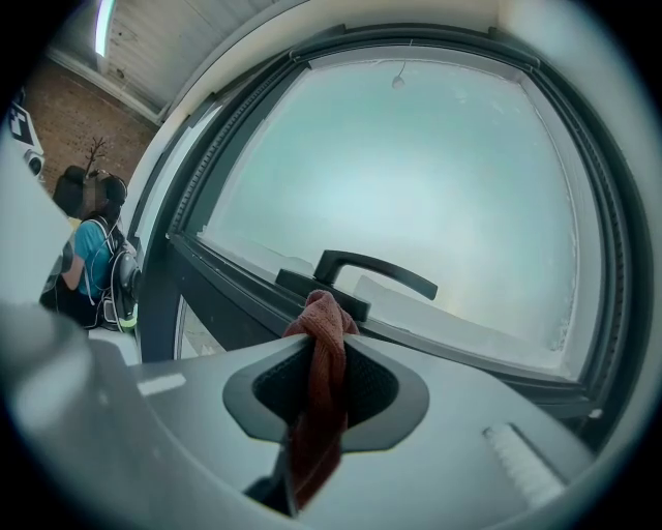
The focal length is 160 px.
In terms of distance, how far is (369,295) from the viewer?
0.183 meters

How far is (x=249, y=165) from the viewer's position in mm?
336

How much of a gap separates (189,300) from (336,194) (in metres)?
0.306

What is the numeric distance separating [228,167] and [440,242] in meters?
0.503

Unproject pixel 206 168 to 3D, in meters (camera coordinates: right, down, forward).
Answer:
(-0.314, -0.228, 0.301)

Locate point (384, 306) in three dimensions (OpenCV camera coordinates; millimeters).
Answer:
(63, 57, 176)

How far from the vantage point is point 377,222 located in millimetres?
199

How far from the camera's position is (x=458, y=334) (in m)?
0.140

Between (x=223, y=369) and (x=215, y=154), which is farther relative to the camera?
(x=215, y=154)

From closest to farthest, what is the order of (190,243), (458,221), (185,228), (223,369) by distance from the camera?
1. (223,369)
2. (458,221)
3. (190,243)
4. (185,228)

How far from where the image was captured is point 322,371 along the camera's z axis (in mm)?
81

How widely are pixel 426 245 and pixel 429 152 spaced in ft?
0.499

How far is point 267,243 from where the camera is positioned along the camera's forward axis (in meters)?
0.256

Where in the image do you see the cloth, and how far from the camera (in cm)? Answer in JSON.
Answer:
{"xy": [323, 315], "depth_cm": 9.9}

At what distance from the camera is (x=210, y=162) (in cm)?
30.4

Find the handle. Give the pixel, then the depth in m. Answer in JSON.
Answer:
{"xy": [375, 264], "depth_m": 0.149}

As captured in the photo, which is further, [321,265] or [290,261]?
[290,261]

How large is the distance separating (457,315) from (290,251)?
0.239 m

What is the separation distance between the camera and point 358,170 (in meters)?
0.223
